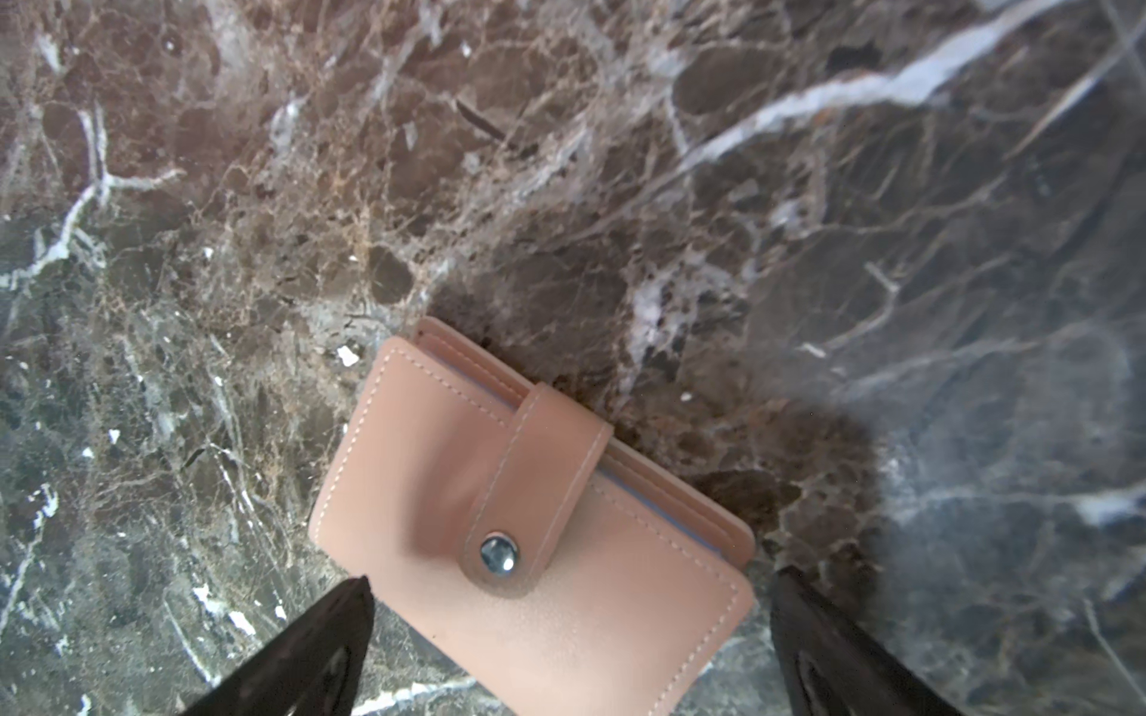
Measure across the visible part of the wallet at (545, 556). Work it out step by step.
Physical size ≈ 10.5 cm
Edge pixels: (352, 415), (701, 670)
Apparent size = √((701 - 352)² + (670 - 415)²) = 432 px
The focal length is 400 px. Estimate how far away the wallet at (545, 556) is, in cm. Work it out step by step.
Distance = focal length × physical size / apparent size = 400 × 10.5 / 432 = 9.7 cm
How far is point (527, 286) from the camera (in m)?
0.108
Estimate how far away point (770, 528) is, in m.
0.099
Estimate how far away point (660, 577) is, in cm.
9.2
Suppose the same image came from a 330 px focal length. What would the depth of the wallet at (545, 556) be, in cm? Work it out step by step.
Distance = focal length × physical size / apparent size = 330 × 10.5 / 432 = 8.0 cm
